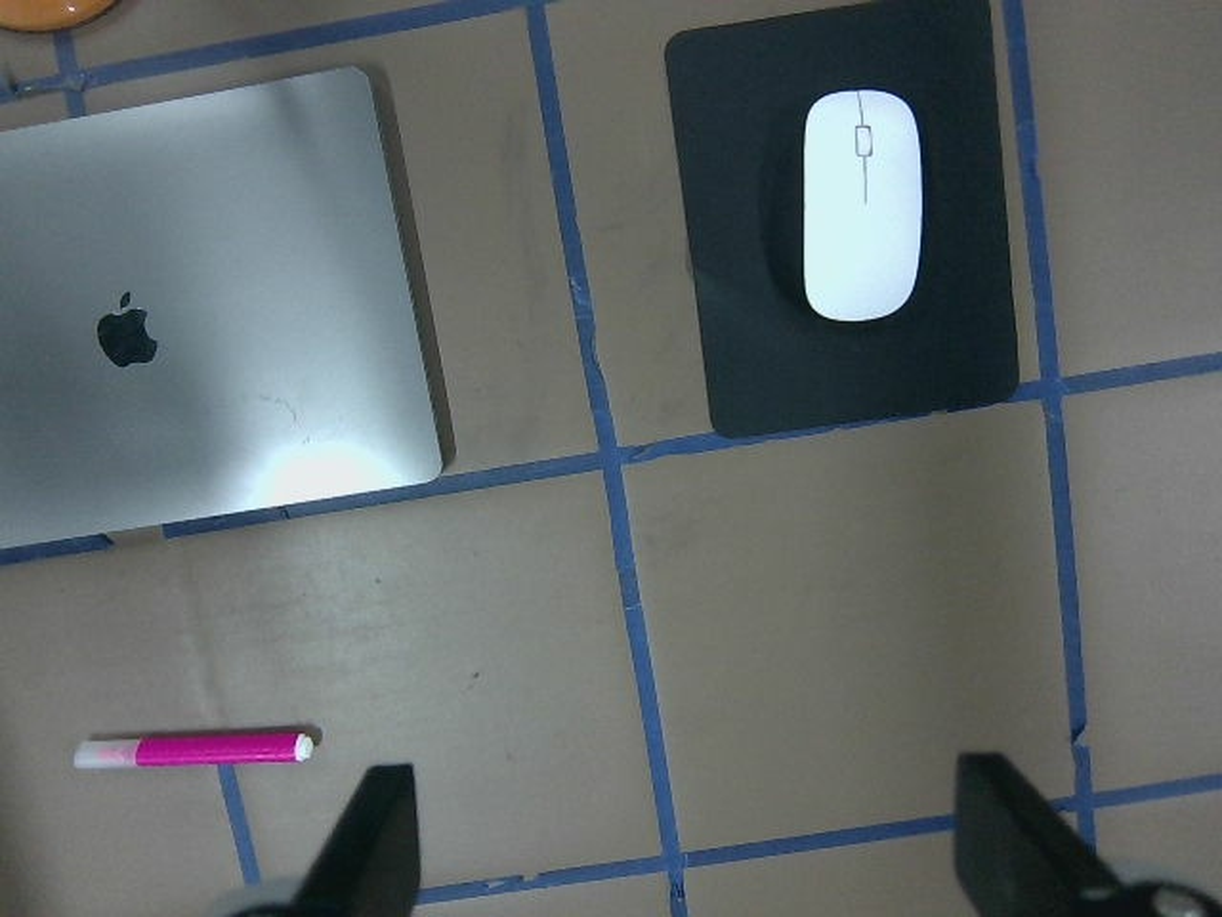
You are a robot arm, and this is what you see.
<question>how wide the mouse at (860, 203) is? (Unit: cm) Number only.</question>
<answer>5.8</answer>
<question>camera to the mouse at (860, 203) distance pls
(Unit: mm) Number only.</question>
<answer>437</answer>
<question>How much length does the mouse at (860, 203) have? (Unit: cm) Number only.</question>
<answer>11.2</answer>
